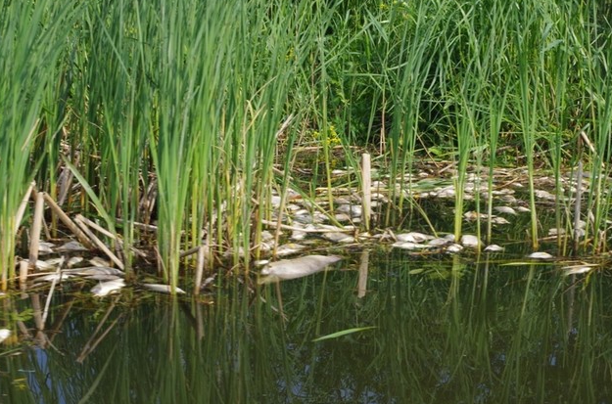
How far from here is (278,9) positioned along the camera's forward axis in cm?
382

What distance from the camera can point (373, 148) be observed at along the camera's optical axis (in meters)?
5.62

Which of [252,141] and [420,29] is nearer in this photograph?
[252,141]

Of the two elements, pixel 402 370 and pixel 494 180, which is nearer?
pixel 402 370

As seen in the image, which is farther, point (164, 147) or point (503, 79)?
point (503, 79)

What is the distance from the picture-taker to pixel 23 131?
125 inches

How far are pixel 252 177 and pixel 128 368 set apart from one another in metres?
0.97

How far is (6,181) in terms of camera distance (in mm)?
3188

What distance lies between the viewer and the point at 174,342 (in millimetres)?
3031

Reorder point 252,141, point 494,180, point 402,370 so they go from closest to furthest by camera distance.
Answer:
point 402,370 → point 252,141 → point 494,180

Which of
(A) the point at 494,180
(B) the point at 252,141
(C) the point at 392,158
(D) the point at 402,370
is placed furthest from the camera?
(A) the point at 494,180

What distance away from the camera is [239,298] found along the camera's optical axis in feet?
11.2

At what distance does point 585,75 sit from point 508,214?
41.7 inches

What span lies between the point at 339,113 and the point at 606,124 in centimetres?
213

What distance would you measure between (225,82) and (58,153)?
2.58 feet

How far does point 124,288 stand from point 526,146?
165 cm

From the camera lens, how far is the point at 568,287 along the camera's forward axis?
11.7 feet

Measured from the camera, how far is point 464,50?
5455 millimetres

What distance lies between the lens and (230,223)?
3.70 meters

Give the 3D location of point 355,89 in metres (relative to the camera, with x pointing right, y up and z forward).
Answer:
(0.29, 0.65, 5.83)

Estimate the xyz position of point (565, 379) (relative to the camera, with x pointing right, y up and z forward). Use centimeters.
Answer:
(72, -49, 279)

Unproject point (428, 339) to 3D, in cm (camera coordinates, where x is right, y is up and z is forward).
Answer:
(38, -43, 313)

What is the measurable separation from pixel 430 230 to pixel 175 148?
1.43 metres
